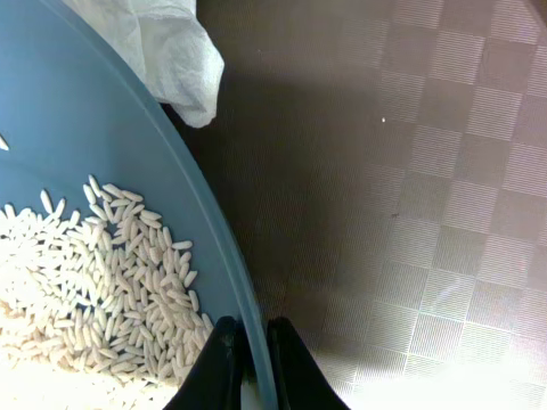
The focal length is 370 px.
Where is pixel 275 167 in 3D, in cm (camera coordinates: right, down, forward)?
(0.0, -1.1, 10.7)

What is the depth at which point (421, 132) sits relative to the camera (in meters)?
0.10

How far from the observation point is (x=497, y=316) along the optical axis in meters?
0.10

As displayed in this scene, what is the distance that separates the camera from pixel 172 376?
0.12m

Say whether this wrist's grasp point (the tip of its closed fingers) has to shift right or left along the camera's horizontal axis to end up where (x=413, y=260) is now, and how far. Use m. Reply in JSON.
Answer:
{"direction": "right", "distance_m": 0.044}

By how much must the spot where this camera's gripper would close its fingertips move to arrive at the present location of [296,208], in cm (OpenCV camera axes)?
(1.2, -3.3, 1.2)

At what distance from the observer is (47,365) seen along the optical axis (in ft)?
0.40

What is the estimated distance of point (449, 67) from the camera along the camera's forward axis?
10.0 cm

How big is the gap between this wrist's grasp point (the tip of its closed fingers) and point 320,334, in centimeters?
2.4

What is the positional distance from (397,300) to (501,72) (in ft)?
0.22

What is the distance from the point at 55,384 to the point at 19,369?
0.045ft

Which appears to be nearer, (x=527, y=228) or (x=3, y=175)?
(x=527, y=228)

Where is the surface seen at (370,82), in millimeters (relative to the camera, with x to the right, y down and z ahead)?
(27, -34, 103)

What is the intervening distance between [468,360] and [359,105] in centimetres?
7.8

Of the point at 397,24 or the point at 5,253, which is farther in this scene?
the point at 5,253

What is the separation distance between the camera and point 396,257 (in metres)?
0.11

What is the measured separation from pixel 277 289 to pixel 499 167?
0.07m

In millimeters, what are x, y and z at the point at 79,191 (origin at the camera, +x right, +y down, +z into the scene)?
(-64, -4, 119)

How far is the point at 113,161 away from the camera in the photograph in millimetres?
112

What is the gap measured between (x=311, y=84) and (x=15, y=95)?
9.3 centimetres

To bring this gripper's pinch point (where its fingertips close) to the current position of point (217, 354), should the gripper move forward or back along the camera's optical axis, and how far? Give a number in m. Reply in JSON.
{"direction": "back", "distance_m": 0.024}

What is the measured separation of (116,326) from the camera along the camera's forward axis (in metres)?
0.12

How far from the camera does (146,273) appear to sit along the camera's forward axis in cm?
11.4

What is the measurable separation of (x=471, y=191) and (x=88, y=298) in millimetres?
120
